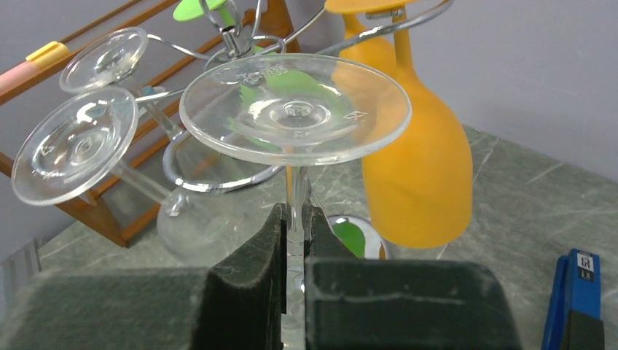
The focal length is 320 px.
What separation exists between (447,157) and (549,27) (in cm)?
29.2

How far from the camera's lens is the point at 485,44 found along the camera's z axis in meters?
0.43

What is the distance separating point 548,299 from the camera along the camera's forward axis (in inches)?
13.73

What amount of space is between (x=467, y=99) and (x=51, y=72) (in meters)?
0.59

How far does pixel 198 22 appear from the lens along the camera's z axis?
0.64m

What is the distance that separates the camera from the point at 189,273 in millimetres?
33

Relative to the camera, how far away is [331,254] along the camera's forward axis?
8.5cm

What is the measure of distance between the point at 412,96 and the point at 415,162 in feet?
0.13

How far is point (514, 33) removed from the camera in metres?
0.39

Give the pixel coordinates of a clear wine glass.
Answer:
(295, 109)

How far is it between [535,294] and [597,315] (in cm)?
6.5

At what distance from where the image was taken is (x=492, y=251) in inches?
15.64

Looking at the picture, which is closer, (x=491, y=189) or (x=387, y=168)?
(x=387, y=168)

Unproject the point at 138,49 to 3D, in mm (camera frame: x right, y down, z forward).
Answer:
(-127, -89, 225)

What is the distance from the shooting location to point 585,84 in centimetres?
36.9

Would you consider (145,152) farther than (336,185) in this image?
Yes

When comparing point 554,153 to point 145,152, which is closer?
point 554,153

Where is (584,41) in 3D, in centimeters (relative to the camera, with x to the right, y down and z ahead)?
(29.5, -14.5, 34.2)
